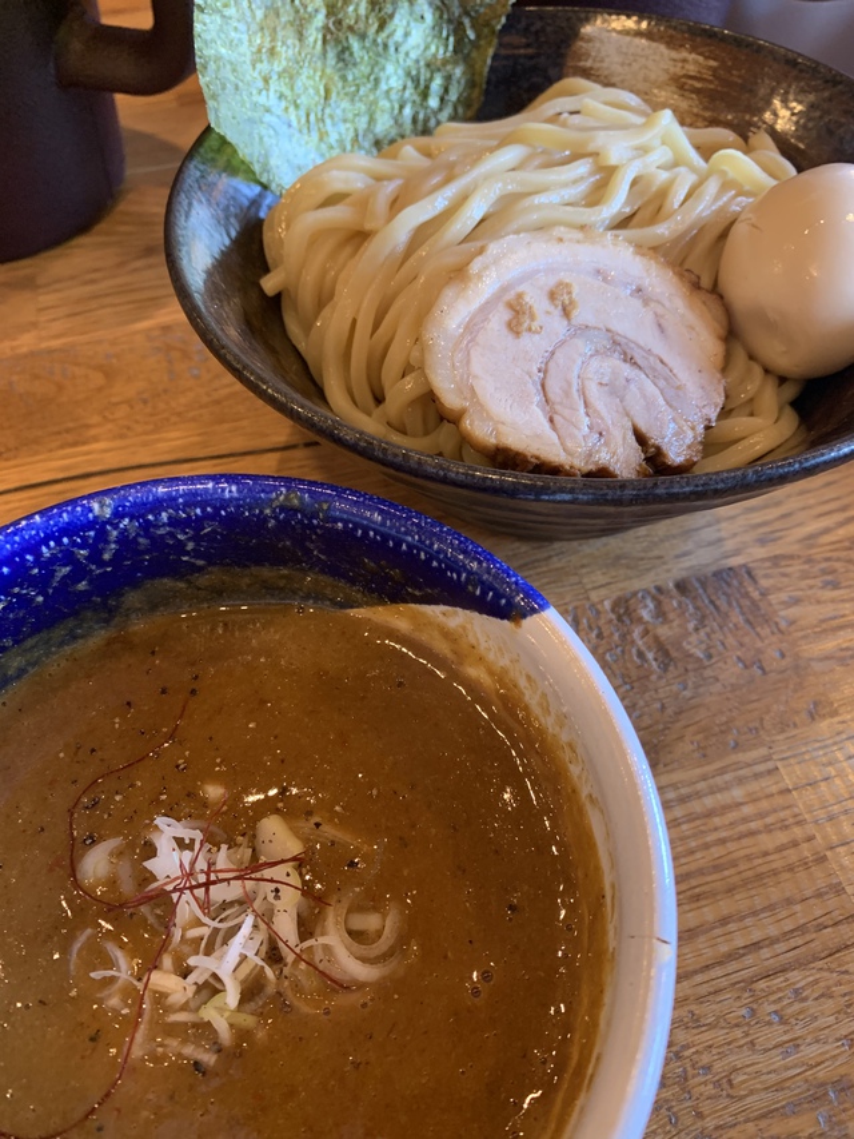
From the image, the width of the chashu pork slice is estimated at 0.08 meters.
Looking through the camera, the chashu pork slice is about 0.31 meters away.
